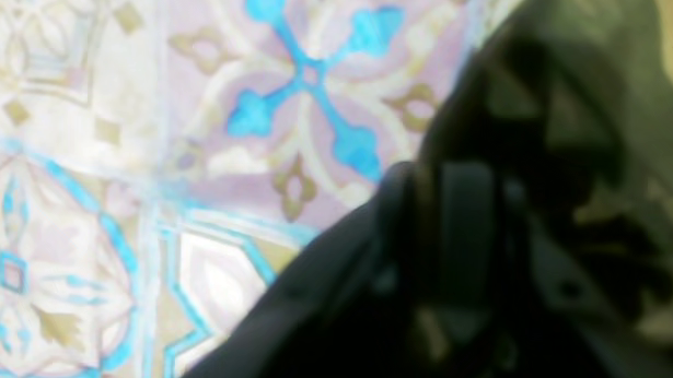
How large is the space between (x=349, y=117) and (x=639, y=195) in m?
0.078

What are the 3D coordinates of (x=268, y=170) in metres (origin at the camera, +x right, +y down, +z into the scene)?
(-0.018, -0.005, 0.177)

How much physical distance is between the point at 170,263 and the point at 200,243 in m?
0.014

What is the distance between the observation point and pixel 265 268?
18.7 centimetres

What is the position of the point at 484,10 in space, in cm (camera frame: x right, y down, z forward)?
(3.6, -4.3, 14.4)

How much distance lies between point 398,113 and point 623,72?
5.8 cm

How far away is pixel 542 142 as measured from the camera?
0.433ft

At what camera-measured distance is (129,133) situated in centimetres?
19.0

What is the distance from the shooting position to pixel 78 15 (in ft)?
0.608

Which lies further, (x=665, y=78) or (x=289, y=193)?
(x=289, y=193)

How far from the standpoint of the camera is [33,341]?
224mm

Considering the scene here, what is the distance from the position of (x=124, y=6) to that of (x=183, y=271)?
7.8 cm

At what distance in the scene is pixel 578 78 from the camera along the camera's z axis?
12.6 cm

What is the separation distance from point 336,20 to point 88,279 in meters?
0.119

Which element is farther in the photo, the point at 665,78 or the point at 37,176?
the point at 37,176

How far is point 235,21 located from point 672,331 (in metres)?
0.138

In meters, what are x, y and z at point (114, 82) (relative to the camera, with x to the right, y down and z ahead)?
(-0.061, -0.030, 0.187)

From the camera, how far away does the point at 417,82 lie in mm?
156

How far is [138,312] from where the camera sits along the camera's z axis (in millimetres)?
207

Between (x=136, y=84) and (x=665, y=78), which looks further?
(x=136, y=84)

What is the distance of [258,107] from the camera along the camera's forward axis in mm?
173
